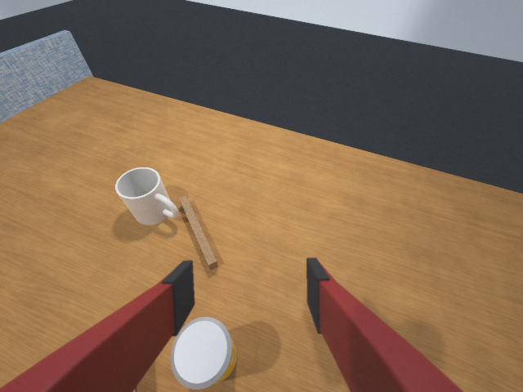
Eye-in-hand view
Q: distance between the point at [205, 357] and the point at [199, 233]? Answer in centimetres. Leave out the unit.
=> 21.4
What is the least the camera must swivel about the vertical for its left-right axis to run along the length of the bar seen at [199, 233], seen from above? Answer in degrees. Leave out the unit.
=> 60
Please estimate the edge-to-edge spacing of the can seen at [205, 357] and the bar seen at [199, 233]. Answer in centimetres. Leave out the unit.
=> 9.2
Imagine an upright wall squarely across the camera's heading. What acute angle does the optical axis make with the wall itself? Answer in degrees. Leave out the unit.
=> 38
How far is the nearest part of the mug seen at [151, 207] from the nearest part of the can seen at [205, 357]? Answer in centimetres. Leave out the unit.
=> 18.9
